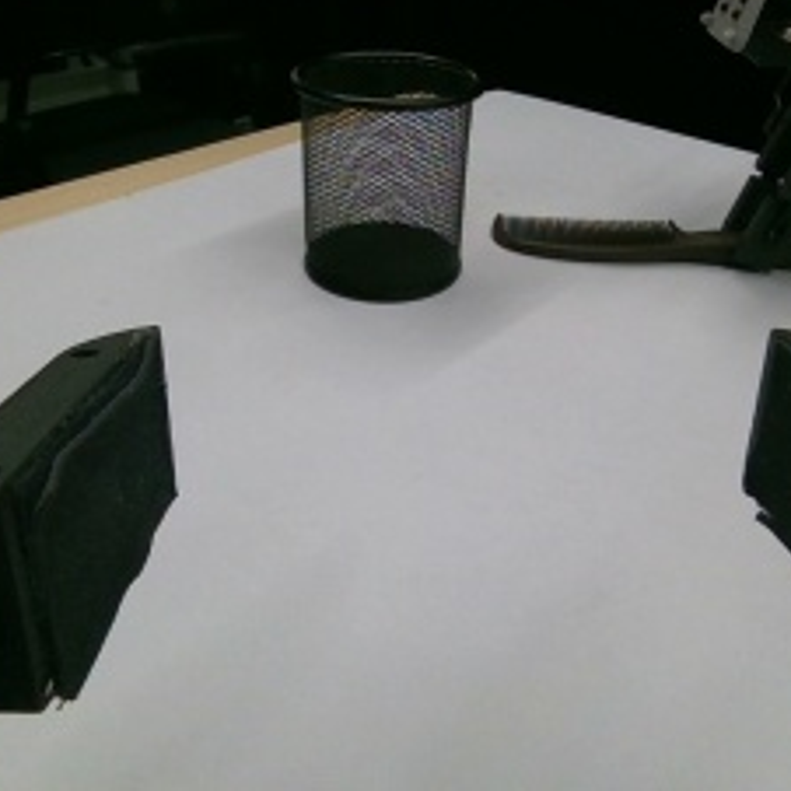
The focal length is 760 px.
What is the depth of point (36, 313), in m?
0.36
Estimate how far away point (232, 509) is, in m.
0.26
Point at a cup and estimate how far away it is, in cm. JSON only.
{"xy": [386, 169], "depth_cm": 34.0}
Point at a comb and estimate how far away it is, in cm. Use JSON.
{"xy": [596, 236], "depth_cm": 42.1}
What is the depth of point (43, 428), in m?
0.07
